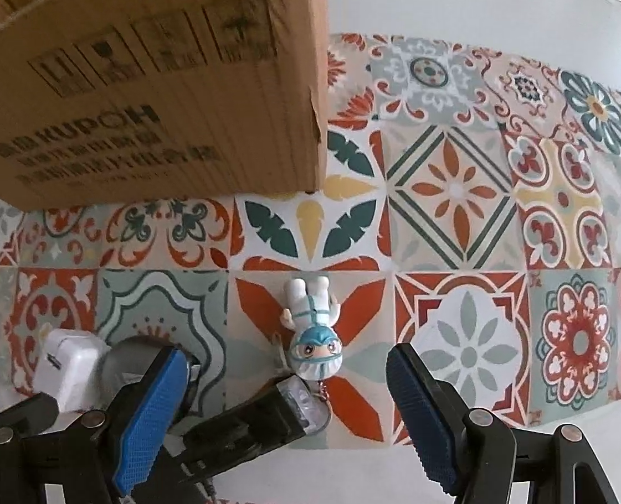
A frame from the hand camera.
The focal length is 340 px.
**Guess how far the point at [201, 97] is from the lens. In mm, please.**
109 mm

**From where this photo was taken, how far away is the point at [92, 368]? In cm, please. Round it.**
15 cm

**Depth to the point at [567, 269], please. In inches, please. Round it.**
7 in

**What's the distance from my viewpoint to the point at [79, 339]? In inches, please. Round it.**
6 in

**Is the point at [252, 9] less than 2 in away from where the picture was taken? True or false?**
false

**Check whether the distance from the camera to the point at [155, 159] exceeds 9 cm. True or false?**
true

